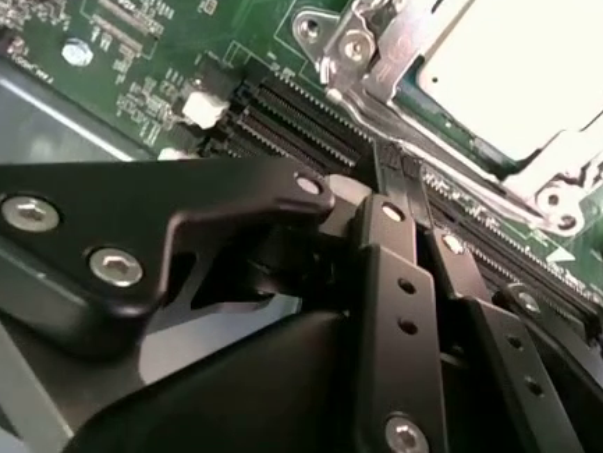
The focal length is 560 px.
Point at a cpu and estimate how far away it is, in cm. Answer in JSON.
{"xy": [535, 50], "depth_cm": 13.4}
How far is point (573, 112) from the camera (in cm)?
14.3
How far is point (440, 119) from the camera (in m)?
0.15
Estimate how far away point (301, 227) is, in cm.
11.6
